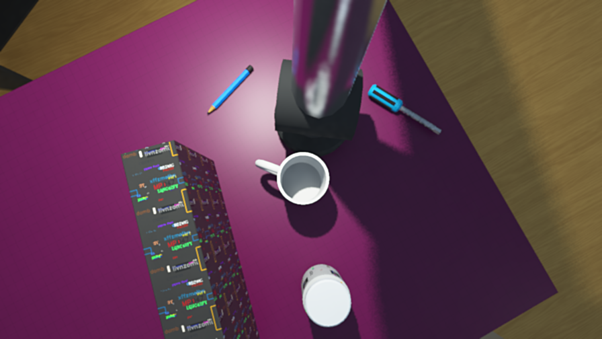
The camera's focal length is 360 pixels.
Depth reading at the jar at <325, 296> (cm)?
About 43.5 cm.
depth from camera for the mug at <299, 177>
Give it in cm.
About 54.6 cm.
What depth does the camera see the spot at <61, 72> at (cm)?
About 55.6 cm.
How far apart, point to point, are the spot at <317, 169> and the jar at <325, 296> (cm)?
About 18.4 cm.
